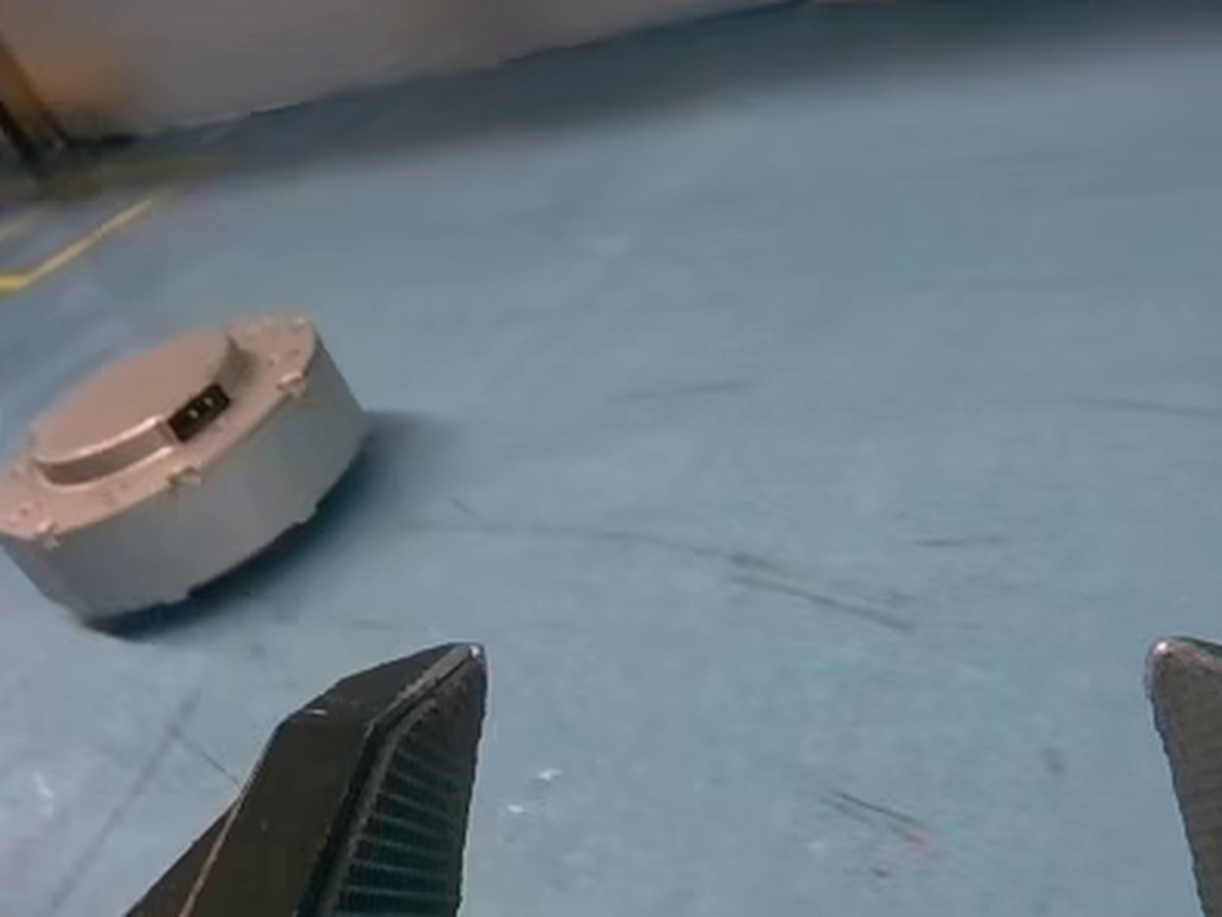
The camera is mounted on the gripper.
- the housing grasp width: 90 mm.
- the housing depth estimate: 279 mm.
